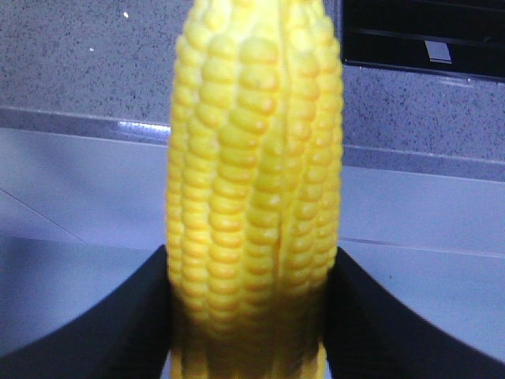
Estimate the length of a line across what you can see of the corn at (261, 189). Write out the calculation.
Physical span ≈ 4.1 cm
Endpoints: (167, 189), (338, 189)
Span in pixels = 338 - 167 = 171 px
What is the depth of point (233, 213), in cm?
8.6
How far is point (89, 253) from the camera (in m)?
1.084
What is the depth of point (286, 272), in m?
0.091
